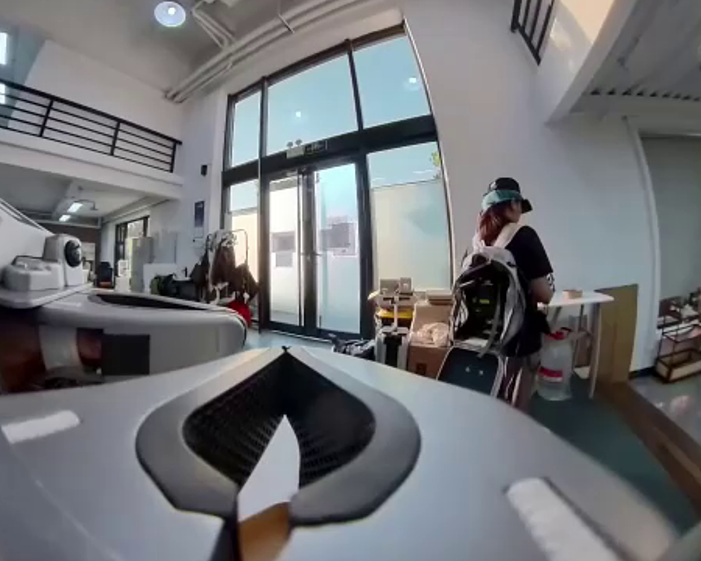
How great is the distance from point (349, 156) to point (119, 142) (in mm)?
3887

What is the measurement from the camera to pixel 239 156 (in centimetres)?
325.5

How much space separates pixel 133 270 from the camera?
3.511 metres

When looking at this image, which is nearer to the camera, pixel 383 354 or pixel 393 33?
pixel 383 354

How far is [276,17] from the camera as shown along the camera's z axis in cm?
195.3

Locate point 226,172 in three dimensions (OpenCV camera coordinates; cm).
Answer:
(-204.5, -179.9, 329.6)

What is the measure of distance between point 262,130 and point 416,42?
2538 millimetres

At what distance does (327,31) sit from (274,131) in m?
1.722

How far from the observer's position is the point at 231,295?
9.996 ft

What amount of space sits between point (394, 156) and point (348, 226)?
1005 mm

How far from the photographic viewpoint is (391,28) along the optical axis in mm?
2211

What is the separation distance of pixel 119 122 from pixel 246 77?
244.6 centimetres

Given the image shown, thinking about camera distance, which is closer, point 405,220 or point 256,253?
point 405,220

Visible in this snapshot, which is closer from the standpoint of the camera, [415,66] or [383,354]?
[383,354]

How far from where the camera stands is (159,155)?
3.035 metres

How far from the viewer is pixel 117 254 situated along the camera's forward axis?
4711 mm

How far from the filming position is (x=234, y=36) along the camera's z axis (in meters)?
2.457

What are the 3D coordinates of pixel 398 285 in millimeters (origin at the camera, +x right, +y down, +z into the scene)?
(498, 61, 2549)

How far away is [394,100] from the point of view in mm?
2417

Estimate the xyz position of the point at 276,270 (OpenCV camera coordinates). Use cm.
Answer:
(-102.5, -12.5, 319.2)

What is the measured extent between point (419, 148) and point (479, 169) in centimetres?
73.3
